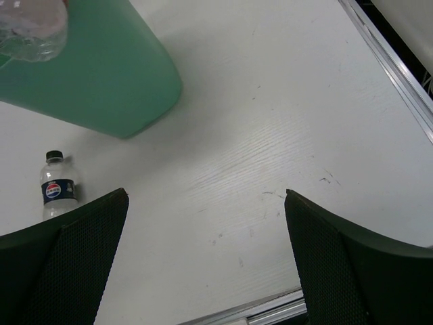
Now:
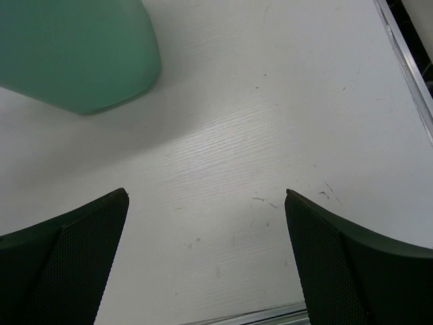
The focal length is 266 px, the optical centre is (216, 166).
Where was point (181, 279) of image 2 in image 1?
[210, 272]
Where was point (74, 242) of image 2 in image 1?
on the gripper
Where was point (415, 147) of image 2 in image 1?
[402, 126]
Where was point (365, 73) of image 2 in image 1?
[346, 69]
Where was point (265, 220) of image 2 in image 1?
[276, 210]
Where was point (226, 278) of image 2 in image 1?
[248, 266]
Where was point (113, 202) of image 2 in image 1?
on the gripper
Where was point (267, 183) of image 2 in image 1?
[273, 177]
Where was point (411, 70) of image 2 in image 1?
[388, 60]
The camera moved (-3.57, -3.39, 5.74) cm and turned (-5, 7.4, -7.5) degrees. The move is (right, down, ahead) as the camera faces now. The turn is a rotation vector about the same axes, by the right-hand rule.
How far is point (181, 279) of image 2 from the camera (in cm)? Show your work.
Match in image 1: (210, 272)
Lens distortion: small
With the camera's turn undone = (210, 272) rotated by (5, -7.4, 7.5) degrees = (164, 243)
Parallax in y = 243 - 279 = -36 px
Pixels from centre = 243 - 166 = 77 px
Depth = (focal length · move down - pixels from centre · move ahead) / parallax = (266 · (-3.39) - 77 · 5.74) / (-36) = (-901.74 - 441.98) / (-36) = -1343.72 / (-36) = 37.3 cm
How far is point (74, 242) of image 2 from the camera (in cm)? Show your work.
Match in image 1: it moves with the camera, so can't triangulate
Depth by eye ≈ 9.4 cm
